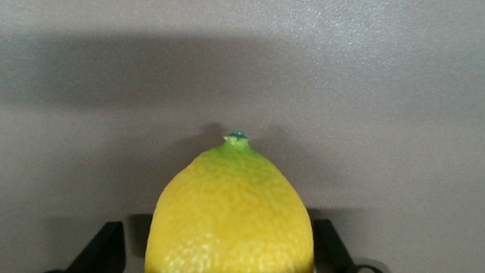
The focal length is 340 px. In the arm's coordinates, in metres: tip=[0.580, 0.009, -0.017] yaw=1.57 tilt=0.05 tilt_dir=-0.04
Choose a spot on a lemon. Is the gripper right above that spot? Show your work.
Lemon: at (229, 229)
Where the gripper would land: (219, 226)
Offset right in the picture ~ 0.007 m
Offset up in the picture ~ 0.032 m
Picture right, in the arm's axes = (cos(yaw), sin(yaw)) = (cos(1.57), sin(1.57)) = (0.001, 1.000)
Picture up, in the arm's axes = (-sin(yaw), cos(yaw)) = (-1.000, 0.001)
Move = offset right * picture right + offset up * picture up = 0.007 * (0.001, 1.000) + 0.032 * (-1.000, 0.001) = (-0.032, 0.007) m
Target = tip + move = (0.580, 0.009) + (-0.032, 0.007) = (0.548, 0.016) m
Distance to move = sqrt((-0.032)**2 + 0.007**2) = 0.033 m
Lined up (within 0.02 m)? 0.033 >= 0.02, so no
